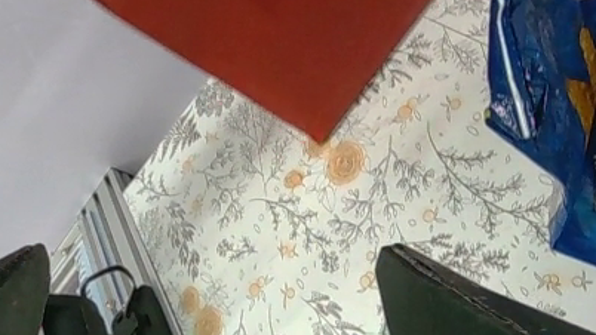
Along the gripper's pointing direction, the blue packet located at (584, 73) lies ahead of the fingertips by 18 centimeters.
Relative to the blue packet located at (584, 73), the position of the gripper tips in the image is lower.
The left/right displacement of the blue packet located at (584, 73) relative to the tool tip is 21 centimeters right.
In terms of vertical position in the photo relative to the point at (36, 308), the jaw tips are further up.
